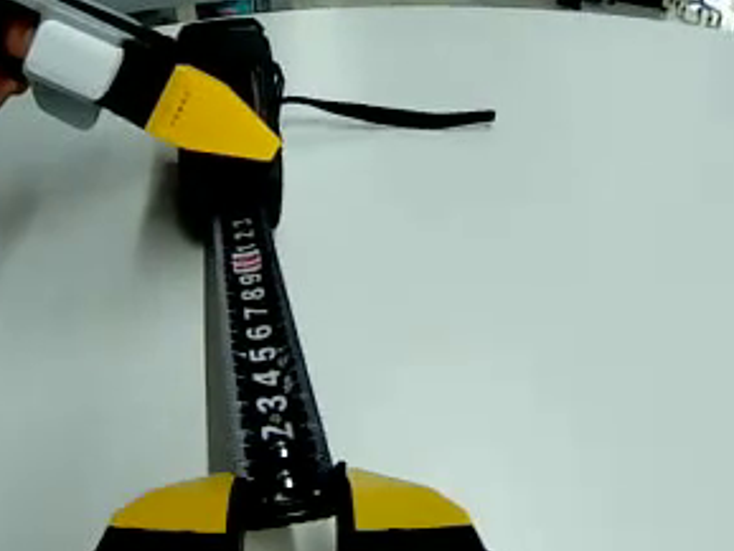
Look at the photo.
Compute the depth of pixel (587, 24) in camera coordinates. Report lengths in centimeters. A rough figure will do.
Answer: 58
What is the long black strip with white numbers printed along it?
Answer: A tape measure's blade
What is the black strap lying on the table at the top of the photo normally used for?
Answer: It is normally used for holding or carrying the item it is attached to.
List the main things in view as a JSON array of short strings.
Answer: ["tape measure", "black wrist strap", "yellow-tipped gripper fingers", "white tabletop"]
